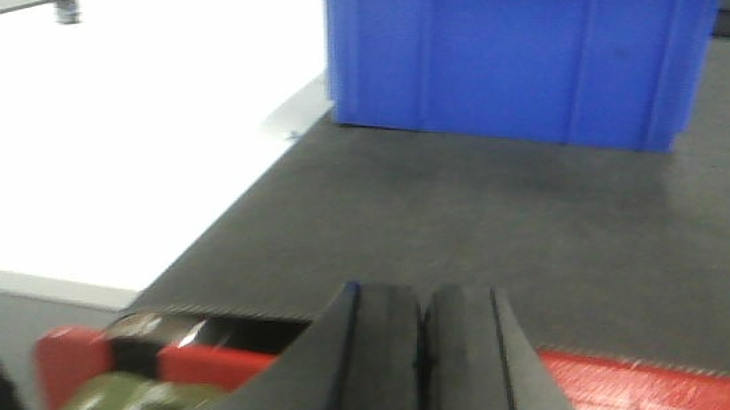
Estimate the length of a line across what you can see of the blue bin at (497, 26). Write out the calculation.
Physical size ≈ 31.5 cm
Endpoints: (327, 14), (707, 42)
Size in pixels = √((707 - 327)² + (42 - 14)²) = 381 px
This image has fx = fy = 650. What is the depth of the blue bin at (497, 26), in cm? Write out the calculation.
Distance = focal length × physical size / size in pixels = 650 × 31.5 / 381 = 53.7 cm
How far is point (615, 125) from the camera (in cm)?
57.8
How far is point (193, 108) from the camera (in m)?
0.773
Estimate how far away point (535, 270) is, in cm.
39.7
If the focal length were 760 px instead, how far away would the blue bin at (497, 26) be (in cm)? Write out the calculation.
Distance = focal length × physical size / size in pixels = 760 × 31.5 / 381 = 62.8 cm
